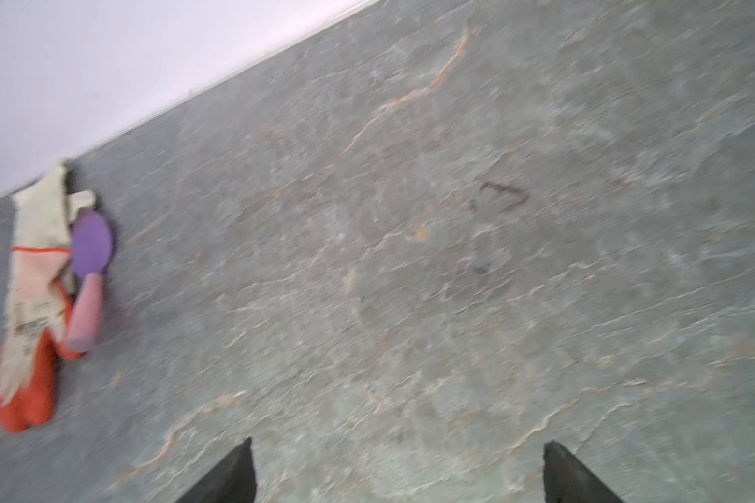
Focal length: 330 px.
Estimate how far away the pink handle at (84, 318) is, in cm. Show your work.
Physical size ~ 10.0 cm
Edges: (77, 352), (95, 273)
Size in pixels = sqrt((95 - 77)**2 + (352 - 273)**2) = 81 px
Depth = focal length * physical size / size in pixels = 330 * 10.0 / 81 = 40.7 cm
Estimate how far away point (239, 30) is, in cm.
43.7
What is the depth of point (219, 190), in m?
0.405
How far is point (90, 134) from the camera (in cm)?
53.1
